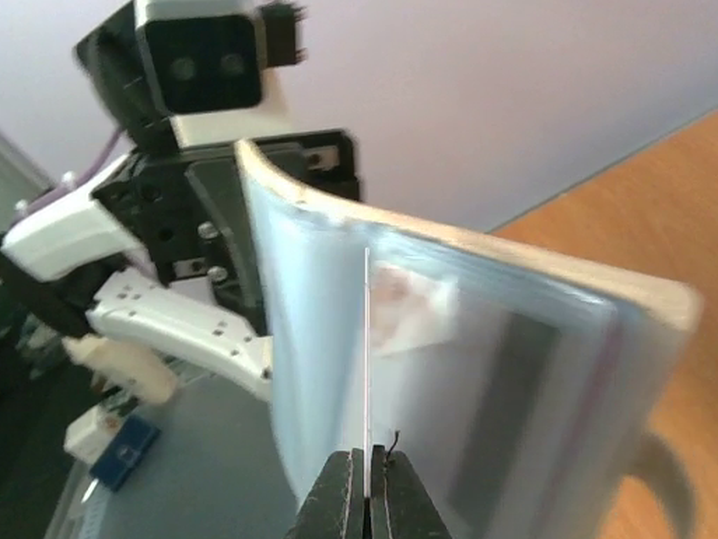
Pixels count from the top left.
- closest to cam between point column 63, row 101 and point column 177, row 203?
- point column 177, row 203
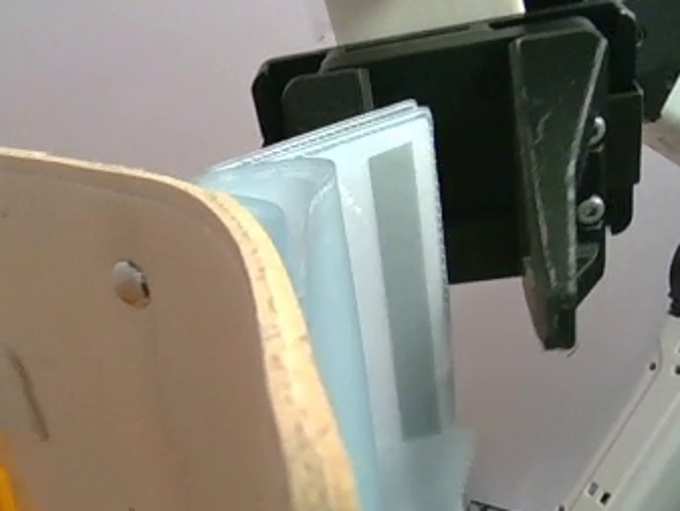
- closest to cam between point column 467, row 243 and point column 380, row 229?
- point column 380, row 229
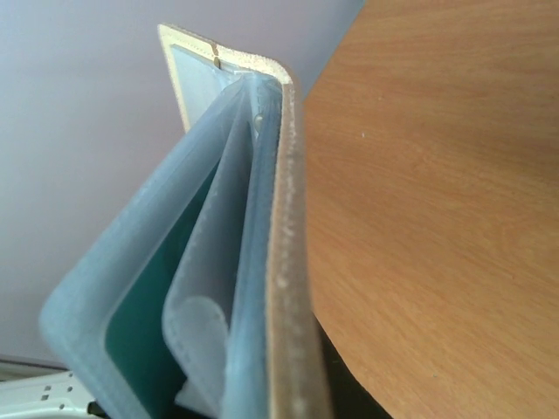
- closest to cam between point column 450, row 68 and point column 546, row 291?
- point column 546, row 291
